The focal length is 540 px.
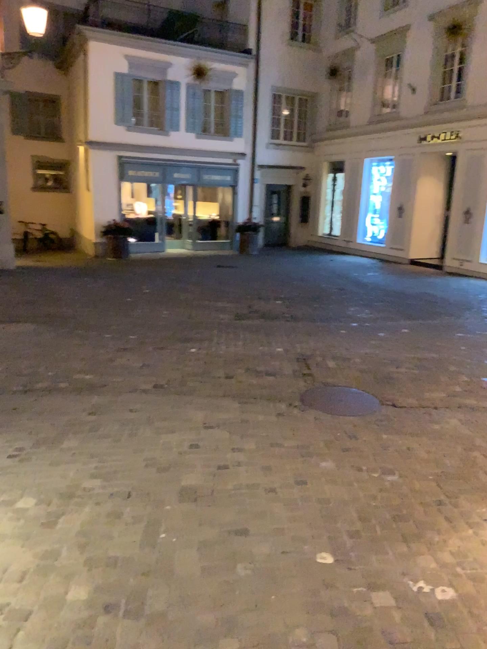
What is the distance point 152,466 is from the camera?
357cm

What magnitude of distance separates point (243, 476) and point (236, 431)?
739 mm

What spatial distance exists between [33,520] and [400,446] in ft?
8.41

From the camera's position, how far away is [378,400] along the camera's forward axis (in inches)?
195

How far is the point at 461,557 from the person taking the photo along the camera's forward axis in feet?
8.85

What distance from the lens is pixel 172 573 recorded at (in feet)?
8.26

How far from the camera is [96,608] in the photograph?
7.48 feet

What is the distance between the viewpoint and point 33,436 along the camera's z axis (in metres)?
3.97

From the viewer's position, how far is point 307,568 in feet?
8.50

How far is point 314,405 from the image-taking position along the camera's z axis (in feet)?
15.8

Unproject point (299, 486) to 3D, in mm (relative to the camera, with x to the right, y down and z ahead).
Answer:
(355, 1060, 3371)

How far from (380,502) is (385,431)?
1.14 m

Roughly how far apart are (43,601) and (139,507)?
2.68ft

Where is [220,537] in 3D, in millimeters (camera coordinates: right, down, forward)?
(-114, 1149, 2811)

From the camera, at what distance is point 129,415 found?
14.5 feet

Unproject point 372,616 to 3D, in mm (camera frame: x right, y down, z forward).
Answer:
(554, 1269, 2289)
